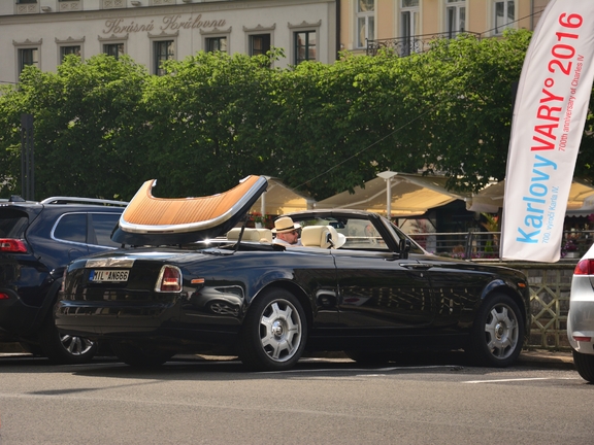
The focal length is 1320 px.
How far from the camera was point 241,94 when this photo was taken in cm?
4081

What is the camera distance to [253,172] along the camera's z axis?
40685mm

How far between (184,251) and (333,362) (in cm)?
322

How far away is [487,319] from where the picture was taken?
42.0 feet

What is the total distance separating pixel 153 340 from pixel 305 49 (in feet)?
138

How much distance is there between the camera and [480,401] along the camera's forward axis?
8.88 m

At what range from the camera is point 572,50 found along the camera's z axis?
1432cm

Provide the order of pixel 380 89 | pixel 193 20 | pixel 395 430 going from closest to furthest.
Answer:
pixel 395 430 < pixel 380 89 < pixel 193 20

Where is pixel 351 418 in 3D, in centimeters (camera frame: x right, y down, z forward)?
(32, 116, 786)

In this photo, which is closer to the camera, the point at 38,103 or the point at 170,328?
the point at 170,328

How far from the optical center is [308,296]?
11.4m

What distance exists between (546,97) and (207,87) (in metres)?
27.9

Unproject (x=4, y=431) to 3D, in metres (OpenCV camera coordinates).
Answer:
(-1.62, 1.16, 7.35)

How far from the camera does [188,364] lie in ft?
42.4

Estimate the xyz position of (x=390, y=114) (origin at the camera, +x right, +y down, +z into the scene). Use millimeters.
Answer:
(2631, -3038, 37348)

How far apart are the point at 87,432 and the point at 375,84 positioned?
104 ft

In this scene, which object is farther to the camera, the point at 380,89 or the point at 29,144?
the point at 380,89

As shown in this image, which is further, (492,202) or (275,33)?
(275,33)

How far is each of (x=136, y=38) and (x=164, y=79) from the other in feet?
41.7

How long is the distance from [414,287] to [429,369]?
2.51ft

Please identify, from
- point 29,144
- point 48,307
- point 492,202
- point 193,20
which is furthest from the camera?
point 193,20

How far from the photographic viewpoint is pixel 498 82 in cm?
3560

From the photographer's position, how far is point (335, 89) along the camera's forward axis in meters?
39.1
